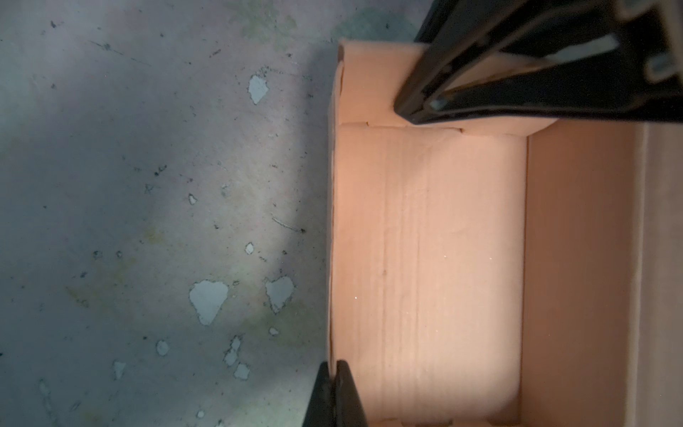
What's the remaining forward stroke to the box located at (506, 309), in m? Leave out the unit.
0.032
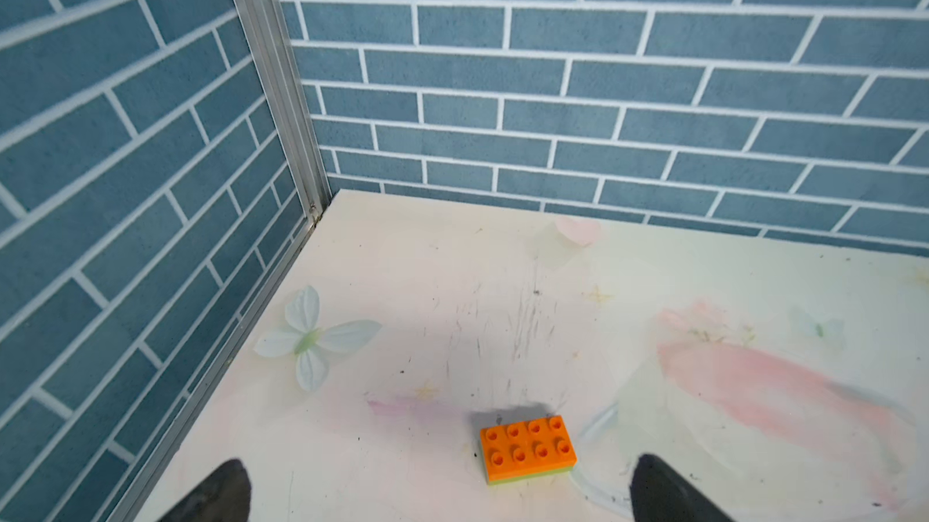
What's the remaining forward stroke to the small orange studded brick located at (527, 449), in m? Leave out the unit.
0.130
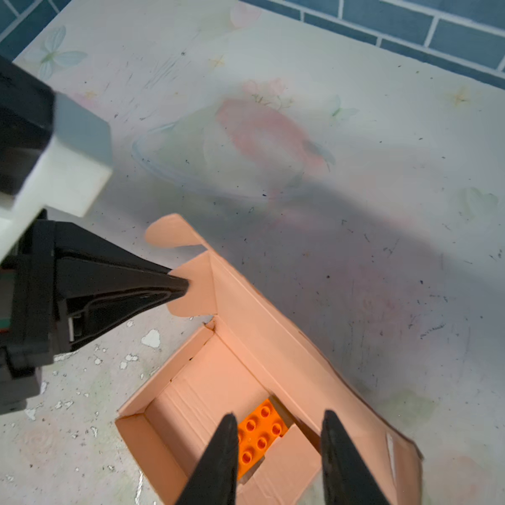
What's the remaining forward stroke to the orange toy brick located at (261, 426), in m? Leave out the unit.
0.102
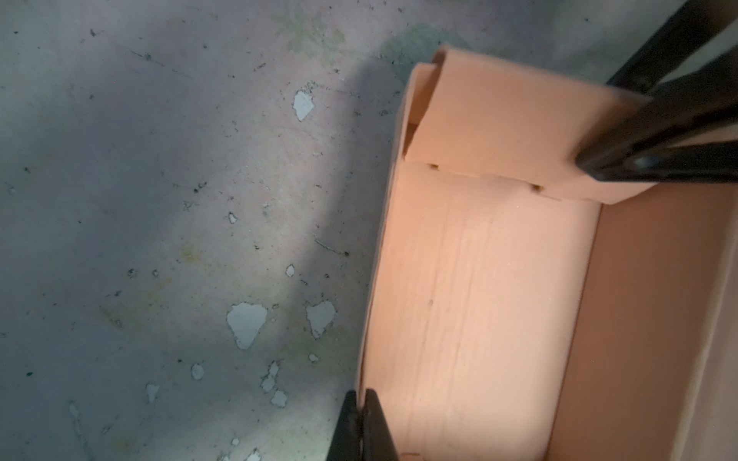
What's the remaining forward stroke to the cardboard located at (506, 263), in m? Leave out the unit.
0.043
